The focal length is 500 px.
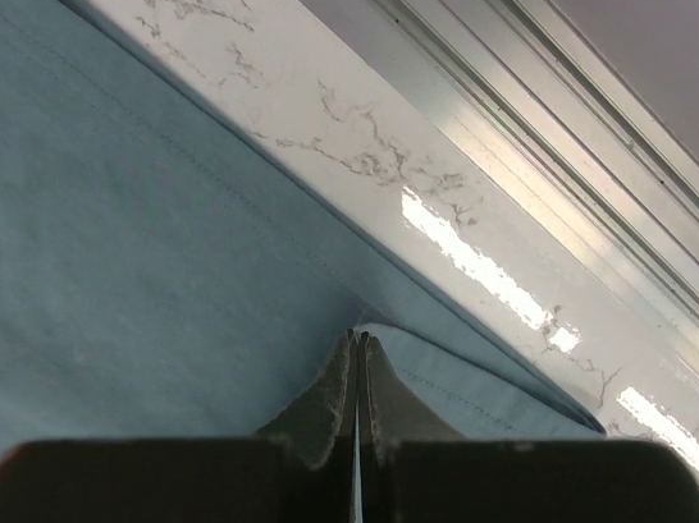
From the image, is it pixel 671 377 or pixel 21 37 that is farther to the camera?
pixel 671 377

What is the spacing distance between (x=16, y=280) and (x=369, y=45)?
16.4 centimetres

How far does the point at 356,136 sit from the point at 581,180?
0.097 metres

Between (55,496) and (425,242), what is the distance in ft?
0.558

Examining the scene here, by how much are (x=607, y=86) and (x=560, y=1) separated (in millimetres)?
41

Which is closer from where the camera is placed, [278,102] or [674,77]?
[278,102]

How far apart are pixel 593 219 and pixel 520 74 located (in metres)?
0.068

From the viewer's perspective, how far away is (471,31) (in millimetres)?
192

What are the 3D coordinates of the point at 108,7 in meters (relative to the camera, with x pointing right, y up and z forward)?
(-0.082, 0.087, 0.175)

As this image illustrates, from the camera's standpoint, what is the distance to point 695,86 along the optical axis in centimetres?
21.5

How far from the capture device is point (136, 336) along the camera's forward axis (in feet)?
0.666

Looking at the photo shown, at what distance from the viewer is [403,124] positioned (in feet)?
0.602

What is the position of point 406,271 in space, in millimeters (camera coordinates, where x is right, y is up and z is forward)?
(22, -4, 196)

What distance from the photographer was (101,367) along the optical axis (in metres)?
0.206

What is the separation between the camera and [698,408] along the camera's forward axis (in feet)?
0.690

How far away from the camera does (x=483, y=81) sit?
0.194 m

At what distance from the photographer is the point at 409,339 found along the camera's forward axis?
0.662 feet

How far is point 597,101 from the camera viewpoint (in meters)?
0.213

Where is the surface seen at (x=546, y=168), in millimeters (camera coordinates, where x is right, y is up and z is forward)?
(81, 38, 203)

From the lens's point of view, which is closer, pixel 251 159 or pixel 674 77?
pixel 251 159

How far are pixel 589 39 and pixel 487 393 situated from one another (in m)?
0.155
